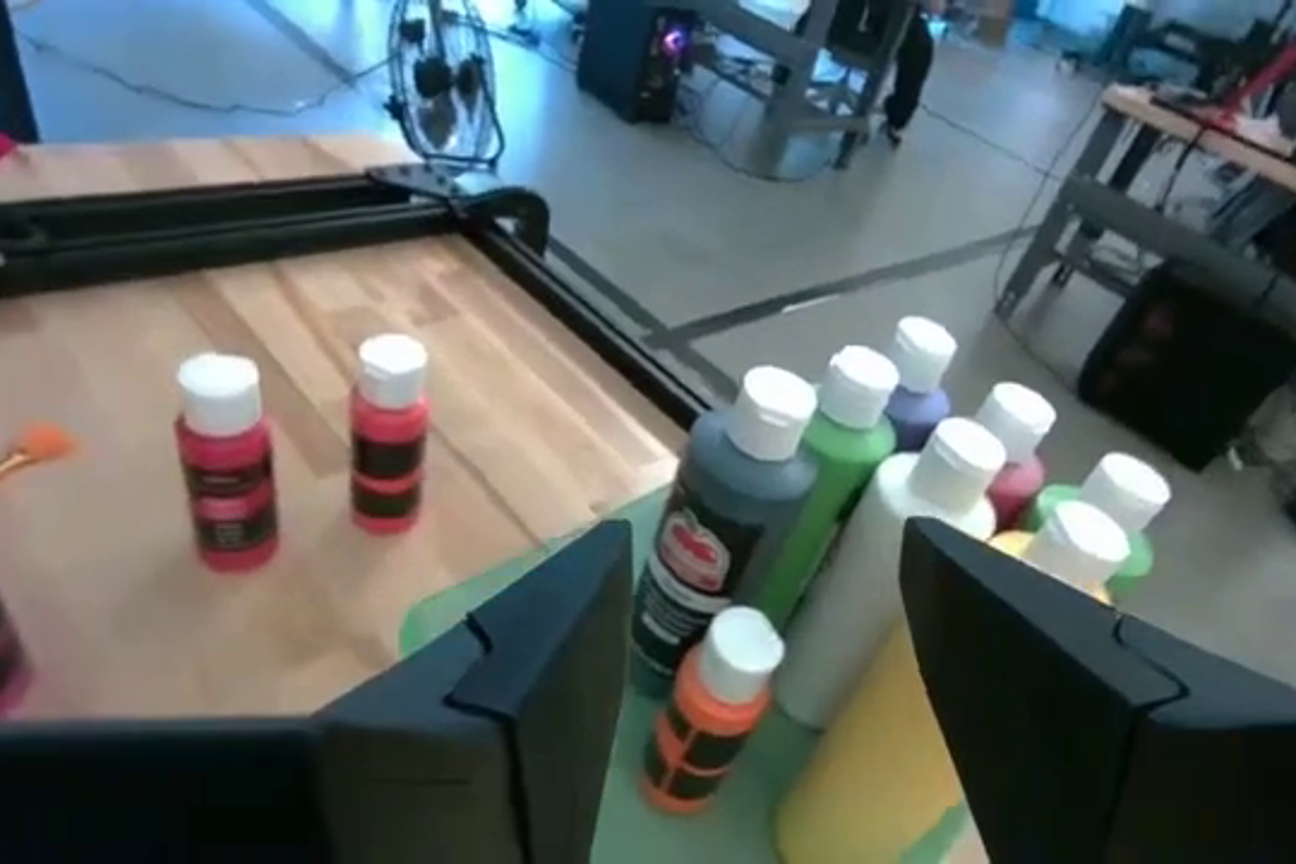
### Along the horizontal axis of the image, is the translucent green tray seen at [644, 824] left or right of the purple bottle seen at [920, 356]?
left

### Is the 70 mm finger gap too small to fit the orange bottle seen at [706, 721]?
no

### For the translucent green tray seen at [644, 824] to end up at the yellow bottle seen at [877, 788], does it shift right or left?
right

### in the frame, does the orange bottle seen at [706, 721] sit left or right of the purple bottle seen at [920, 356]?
left

